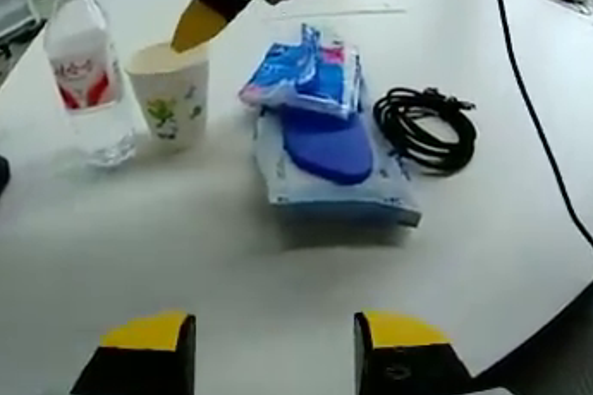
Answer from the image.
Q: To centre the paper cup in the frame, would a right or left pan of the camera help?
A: left
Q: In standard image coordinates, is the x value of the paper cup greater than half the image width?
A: no
